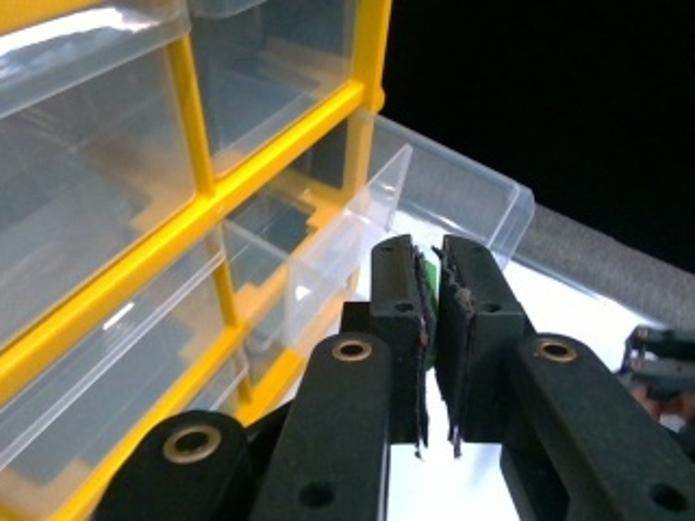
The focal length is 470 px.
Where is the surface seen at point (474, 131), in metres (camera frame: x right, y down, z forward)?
(0.363, -0.367, 1.317)

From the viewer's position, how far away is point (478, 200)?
0.269 meters

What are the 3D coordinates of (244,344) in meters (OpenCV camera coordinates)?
(-0.059, 0.049, 0.279)

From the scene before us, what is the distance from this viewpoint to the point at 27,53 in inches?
4.26

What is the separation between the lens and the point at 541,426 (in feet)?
0.200

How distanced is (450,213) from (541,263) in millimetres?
1124

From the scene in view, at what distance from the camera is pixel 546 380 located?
0.063m

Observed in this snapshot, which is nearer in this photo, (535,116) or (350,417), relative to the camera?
(350,417)

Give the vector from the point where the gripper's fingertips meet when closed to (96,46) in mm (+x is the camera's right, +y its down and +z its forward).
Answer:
(-79, -60, 6)

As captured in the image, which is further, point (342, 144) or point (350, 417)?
point (342, 144)

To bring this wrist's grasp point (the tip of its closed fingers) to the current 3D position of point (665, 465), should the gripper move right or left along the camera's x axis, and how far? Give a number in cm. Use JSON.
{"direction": "right", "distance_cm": 1.6}

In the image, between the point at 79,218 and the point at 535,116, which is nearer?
the point at 79,218

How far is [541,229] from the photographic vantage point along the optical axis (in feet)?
4.504

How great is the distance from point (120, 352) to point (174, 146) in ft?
0.250

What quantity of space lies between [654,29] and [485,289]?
1.136m

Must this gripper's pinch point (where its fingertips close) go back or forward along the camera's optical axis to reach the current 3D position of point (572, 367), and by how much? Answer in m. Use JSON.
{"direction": "back", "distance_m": 0.047}

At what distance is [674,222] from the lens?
116.8cm

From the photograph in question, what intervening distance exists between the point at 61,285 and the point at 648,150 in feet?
4.150

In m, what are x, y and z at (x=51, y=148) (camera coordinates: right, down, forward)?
(-0.079, -0.030, 0.132)

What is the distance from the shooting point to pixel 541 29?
3.388 ft

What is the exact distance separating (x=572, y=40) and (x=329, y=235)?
1.051 m

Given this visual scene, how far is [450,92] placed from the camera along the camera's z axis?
1274mm

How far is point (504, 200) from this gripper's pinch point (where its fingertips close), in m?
0.167

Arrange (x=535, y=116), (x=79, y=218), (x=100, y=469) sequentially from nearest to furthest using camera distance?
(x=79, y=218)
(x=100, y=469)
(x=535, y=116)

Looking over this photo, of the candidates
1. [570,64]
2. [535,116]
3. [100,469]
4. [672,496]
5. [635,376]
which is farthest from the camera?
[535,116]

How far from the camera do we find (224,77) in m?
0.181

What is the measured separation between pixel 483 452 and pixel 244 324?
20.9 cm
